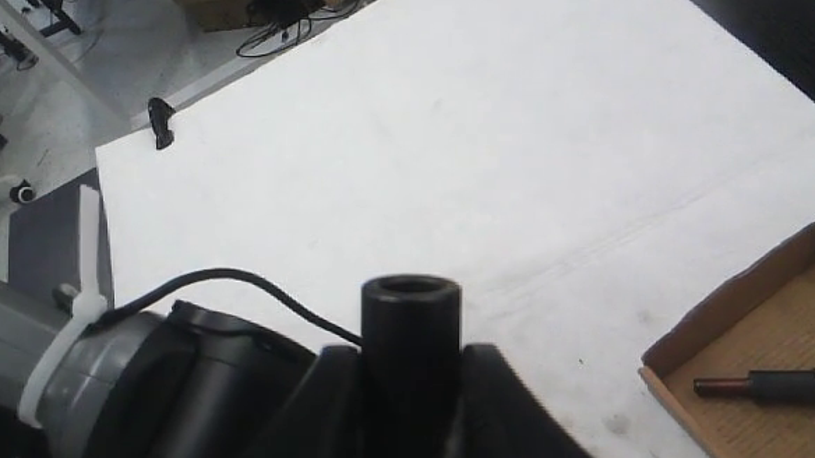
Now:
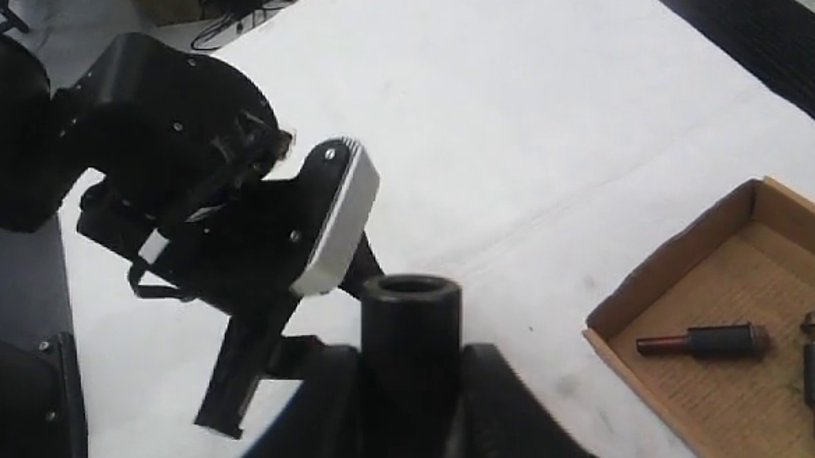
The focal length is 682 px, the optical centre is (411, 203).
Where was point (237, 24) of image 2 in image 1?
[283, 32]
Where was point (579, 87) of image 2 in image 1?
[637, 113]
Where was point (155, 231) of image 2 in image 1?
moved
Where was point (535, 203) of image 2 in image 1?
[588, 230]
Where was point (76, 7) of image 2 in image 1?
[127, 11]
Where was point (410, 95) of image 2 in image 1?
[462, 114]
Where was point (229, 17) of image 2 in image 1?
[275, 25]
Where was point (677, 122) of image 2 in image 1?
[740, 153]
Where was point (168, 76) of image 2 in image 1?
moved
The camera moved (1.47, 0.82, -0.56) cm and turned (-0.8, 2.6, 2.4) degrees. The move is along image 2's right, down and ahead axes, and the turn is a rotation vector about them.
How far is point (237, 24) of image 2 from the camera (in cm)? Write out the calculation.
Same point in image 1: (283, 32)
Lens distortion: small
With the camera's turn undone = (283, 32) rotated by (0.8, -2.6, -2.4) degrees = (243, 26)
Disparity in x = 243 - 237 = 6 px, too small to triangulate
Depth by eye ≈ 201.7 cm
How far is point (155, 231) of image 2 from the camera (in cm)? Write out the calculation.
Same point in image 1: it moved, so can't triangulate
Depth by eye ≈ 28.5 cm
